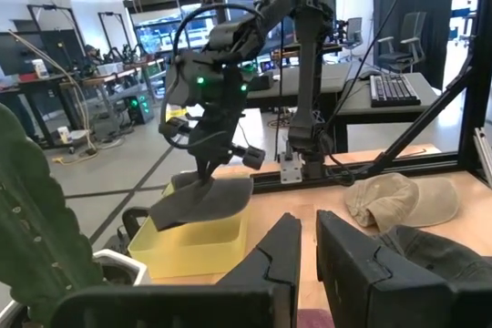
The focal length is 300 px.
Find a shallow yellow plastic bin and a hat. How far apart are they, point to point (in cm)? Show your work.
Shallow yellow plastic bin: at (199, 249), depth ≈ 47.0 cm
Hat: at (389, 199), depth ≈ 54.1 cm
Gap in the image plane ≈ 33.8 cm
Depth gap = 54.1 - 47.0 = 7.1 cm
Distance = √(gap in the image plane² + depth gap²) = √(33.8² + 7.1²) = 34.5 cm
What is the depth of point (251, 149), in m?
0.503
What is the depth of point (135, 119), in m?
4.777
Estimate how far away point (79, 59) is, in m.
3.991
